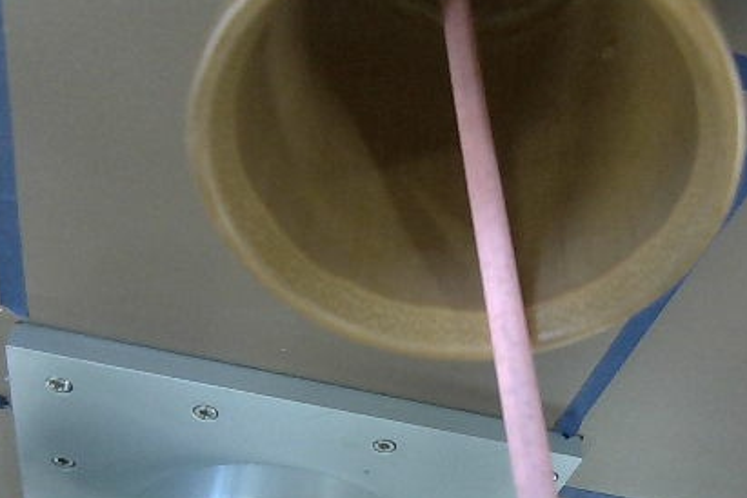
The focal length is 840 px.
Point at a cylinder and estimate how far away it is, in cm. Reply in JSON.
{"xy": [322, 131], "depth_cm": 16.6}
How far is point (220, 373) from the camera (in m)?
0.353
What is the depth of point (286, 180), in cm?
14.7
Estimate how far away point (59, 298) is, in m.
0.327
